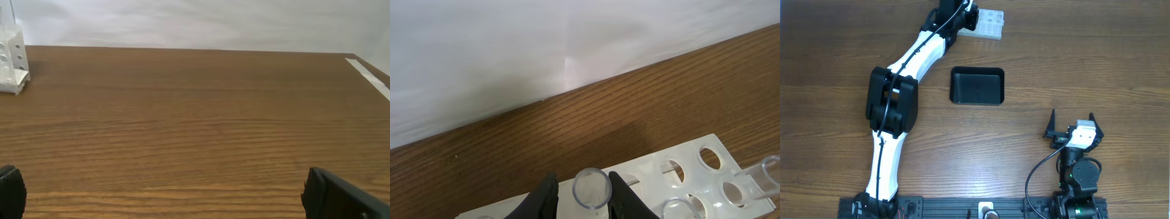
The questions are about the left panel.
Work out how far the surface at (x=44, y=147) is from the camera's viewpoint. About 337 millimetres.
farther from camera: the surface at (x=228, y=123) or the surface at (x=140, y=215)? The surface at (x=228, y=123).
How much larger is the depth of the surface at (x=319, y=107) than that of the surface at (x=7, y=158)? About 189 millimetres.
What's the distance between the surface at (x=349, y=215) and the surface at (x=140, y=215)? About 240 millimetres.
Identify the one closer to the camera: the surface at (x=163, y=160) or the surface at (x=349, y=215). The surface at (x=349, y=215).
